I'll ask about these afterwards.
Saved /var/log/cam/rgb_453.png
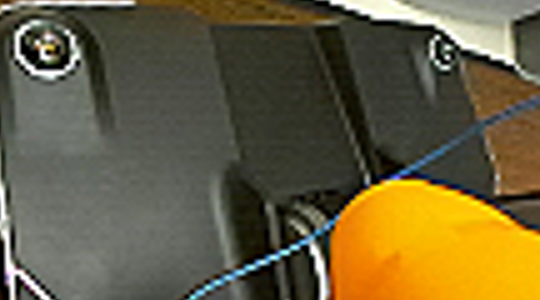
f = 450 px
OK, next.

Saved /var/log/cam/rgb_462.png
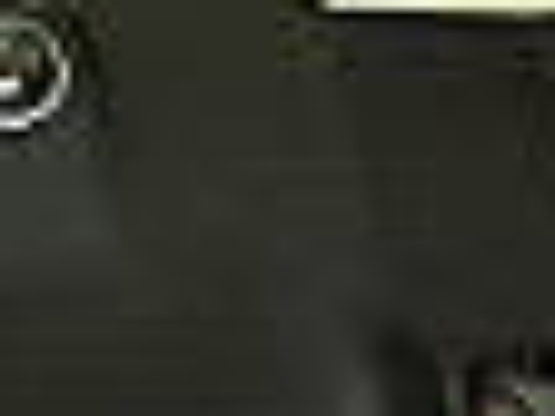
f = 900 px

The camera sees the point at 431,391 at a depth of 41.2 cm.
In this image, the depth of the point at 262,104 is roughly 49.1 cm.
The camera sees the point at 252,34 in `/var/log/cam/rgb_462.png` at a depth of 50.4 cm.
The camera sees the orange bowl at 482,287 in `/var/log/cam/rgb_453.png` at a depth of 11.6 cm.
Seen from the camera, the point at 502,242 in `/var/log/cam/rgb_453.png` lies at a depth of 13.0 cm.
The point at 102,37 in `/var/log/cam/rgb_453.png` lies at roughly 46.1 cm from the camera.
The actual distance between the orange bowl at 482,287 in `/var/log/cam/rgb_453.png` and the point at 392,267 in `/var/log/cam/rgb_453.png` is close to 3.1 cm.
